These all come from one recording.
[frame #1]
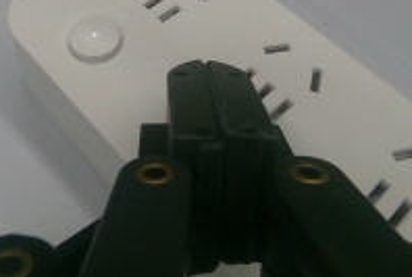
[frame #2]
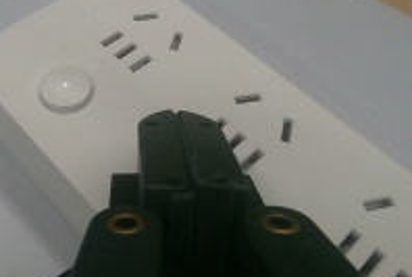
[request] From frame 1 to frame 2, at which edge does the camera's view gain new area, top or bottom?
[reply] top
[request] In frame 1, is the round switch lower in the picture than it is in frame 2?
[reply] no
